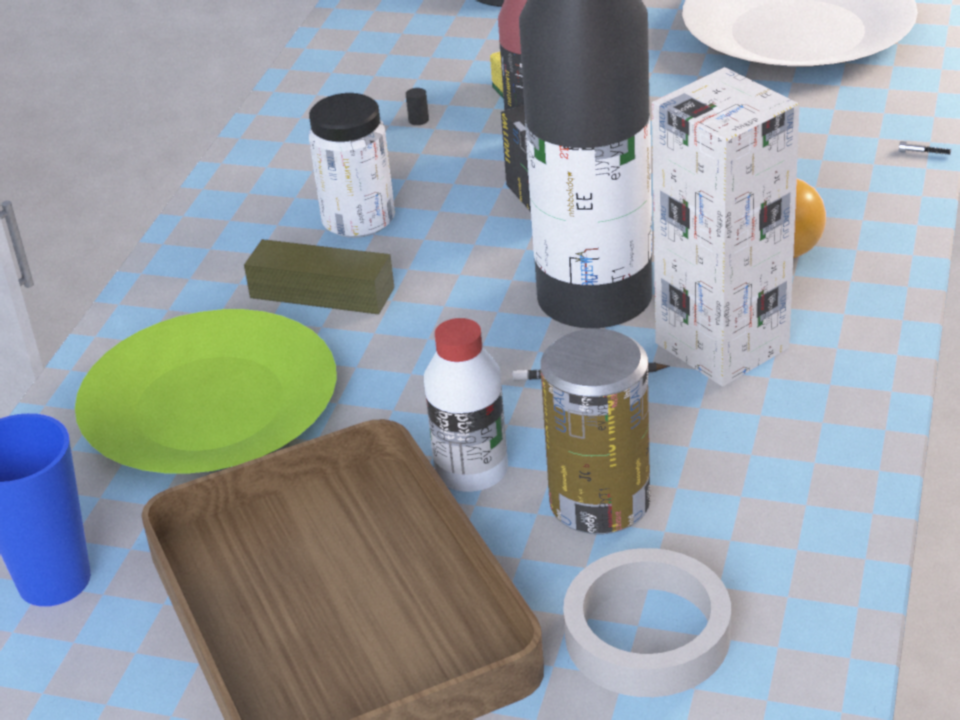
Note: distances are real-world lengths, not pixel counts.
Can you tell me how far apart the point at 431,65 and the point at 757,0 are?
321mm

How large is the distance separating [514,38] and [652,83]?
0.22m

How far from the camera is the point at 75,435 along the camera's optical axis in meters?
1.26

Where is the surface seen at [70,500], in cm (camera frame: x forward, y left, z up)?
(108.6, 25.1, -8.6)

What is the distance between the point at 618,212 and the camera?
125.4 centimetres

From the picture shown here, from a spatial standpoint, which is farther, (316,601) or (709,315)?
(709,315)

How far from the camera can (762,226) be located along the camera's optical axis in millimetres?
1189

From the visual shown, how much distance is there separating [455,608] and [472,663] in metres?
0.05

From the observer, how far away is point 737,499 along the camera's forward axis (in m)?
1.15

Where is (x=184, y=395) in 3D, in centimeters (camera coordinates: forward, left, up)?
(127.7, 21.3, -2.6)

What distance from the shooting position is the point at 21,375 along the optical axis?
2043mm

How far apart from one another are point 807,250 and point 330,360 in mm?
373

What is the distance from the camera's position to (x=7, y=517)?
1066 mm

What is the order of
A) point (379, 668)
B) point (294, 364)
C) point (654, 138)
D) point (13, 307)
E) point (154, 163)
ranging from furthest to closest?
point (154, 163) > point (13, 307) > point (294, 364) > point (654, 138) > point (379, 668)

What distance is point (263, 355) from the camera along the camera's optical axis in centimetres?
130.4

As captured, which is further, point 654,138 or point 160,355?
point 160,355

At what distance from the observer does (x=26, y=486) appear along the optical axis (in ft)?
3.45
